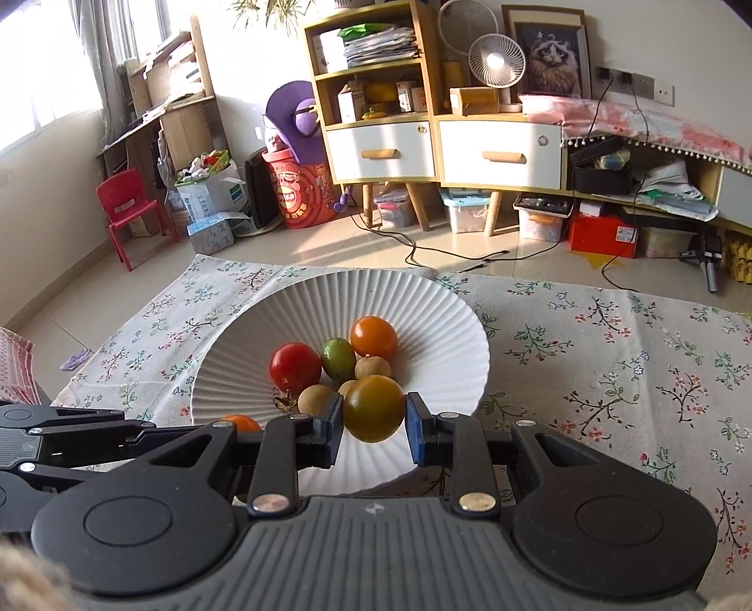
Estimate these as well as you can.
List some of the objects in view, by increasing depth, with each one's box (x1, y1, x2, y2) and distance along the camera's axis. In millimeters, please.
white plate: [191, 269, 489, 495], 231 mm
red tomato: [268, 342, 321, 394], 231 mm
green tomato: [321, 337, 357, 384], 245 mm
orange tomato: [350, 316, 397, 359], 246 mm
white fan: [469, 34, 526, 112], 776 mm
red box: [568, 211, 638, 258], 848 mm
purple hat: [265, 80, 327, 165], 1064 mm
red bucket: [262, 149, 338, 229], 1286 mm
red plastic chair: [96, 169, 180, 272], 1482 mm

